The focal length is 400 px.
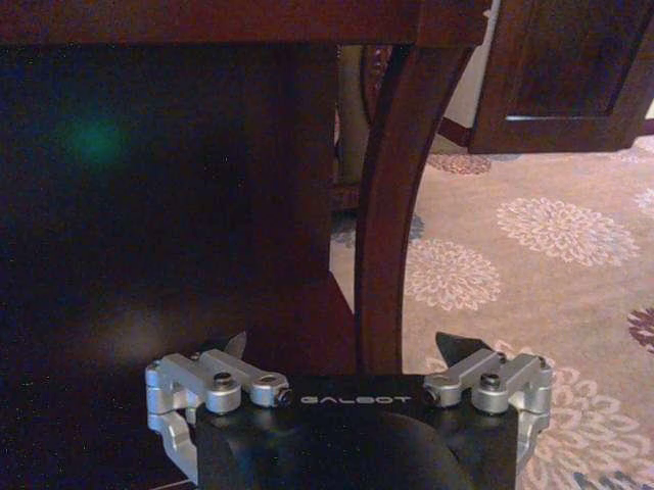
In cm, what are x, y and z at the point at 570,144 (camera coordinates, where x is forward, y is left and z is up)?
(195.7, -122.4, 51.4)

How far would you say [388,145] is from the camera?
43.2 cm

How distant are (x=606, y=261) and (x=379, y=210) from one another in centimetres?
110.5

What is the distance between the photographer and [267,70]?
68.9 centimetres

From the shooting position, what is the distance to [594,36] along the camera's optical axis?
1700mm

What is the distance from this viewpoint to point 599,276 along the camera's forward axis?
46.14 inches

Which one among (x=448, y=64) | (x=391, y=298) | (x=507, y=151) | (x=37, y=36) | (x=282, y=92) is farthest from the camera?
(x=507, y=151)

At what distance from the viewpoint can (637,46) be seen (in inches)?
68.83

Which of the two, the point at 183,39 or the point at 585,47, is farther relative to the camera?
the point at 585,47

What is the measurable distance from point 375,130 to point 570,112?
189.9cm

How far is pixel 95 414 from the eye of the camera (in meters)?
0.67

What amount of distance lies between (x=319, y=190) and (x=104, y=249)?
436mm

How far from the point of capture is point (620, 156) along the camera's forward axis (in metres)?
1.95

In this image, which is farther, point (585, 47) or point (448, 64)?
point (585, 47)

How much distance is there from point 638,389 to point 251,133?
3.184ft

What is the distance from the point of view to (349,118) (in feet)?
3.83

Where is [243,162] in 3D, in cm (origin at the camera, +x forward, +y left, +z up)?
(75.4, 14.9, 16.2)

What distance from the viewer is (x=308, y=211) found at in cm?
88.2

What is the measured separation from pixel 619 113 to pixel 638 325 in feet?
4.56

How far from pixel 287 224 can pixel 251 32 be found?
1.918 feet

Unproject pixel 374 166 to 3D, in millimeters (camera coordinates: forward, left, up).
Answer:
(450, -58, 92)

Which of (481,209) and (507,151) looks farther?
(507,151)

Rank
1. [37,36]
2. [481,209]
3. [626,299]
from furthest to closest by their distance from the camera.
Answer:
[481,209]
[626,299]
[37,36]
